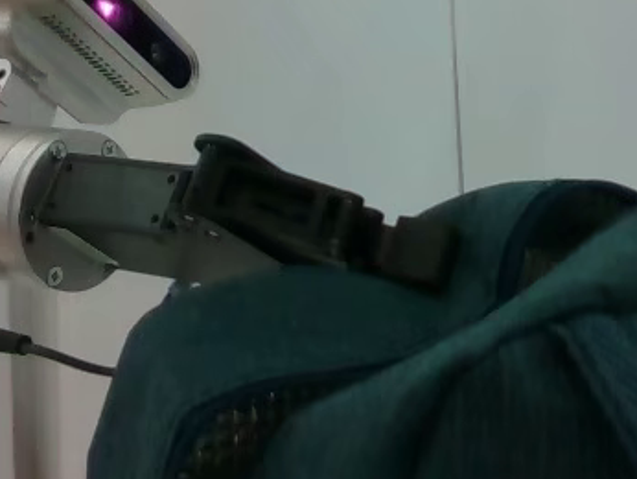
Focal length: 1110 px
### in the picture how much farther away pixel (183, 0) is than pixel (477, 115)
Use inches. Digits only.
12.9

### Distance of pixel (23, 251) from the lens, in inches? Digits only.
14.6

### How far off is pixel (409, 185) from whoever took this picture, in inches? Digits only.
31.2

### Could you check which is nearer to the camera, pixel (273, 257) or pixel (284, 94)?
pixel (273, 257)

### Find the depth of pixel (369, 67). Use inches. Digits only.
32.4

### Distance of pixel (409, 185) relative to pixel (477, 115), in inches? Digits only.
3.4

